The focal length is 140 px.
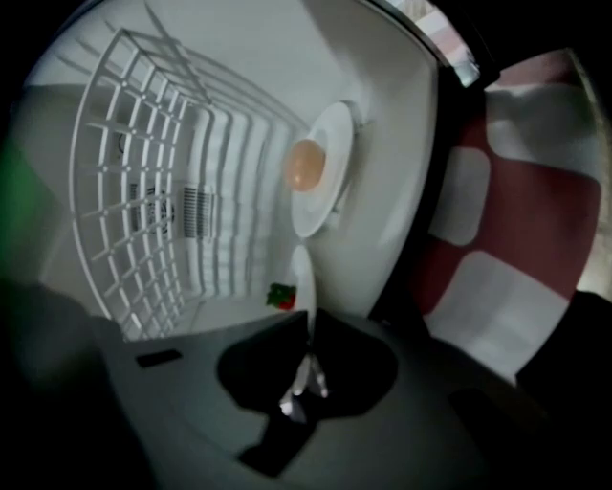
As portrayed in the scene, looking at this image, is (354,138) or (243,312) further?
(243,312)

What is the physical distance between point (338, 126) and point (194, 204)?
0.768ft

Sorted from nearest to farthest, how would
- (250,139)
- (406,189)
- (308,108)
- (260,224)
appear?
(406,189) < (308,108) < (250,139) < (260,224)

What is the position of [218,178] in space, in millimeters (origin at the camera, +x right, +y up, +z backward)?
(-141, 100, -193)

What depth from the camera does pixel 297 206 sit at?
7.54 inches

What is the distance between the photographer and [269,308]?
279mm

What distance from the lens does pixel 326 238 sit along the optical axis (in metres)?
0.131

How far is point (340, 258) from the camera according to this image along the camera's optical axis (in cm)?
11.4

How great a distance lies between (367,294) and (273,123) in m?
0.254

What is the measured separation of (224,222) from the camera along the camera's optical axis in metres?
0.222

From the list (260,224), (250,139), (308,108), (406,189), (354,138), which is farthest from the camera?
(260,224)

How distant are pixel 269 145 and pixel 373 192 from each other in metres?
0.190

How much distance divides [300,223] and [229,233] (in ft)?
0.451

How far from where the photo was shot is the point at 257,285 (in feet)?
0.930

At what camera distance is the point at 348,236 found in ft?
0.351

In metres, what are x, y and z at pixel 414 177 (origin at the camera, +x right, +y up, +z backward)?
(0.057, 0.035, -0.064)

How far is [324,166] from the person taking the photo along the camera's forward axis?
134 millimetres

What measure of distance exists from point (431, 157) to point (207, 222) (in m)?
0.286

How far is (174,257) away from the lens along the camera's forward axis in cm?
19.1

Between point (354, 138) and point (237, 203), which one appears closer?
point (354, 138)

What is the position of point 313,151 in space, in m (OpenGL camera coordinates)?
(0.005, 0.089, -0.128)

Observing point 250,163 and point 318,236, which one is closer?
point 318,236

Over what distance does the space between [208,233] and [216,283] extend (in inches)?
4.10
